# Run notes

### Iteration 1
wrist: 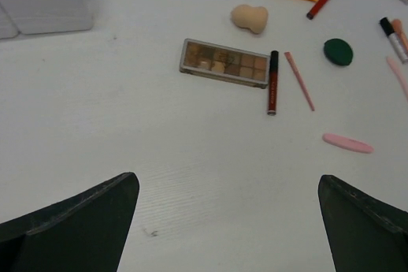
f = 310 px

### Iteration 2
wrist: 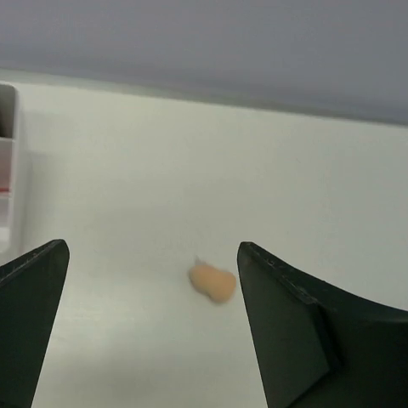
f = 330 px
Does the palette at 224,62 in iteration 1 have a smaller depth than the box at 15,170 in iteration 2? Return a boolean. False
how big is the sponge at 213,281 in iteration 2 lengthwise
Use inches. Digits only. 2.3
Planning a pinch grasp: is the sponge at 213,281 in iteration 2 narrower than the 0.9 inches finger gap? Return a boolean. False
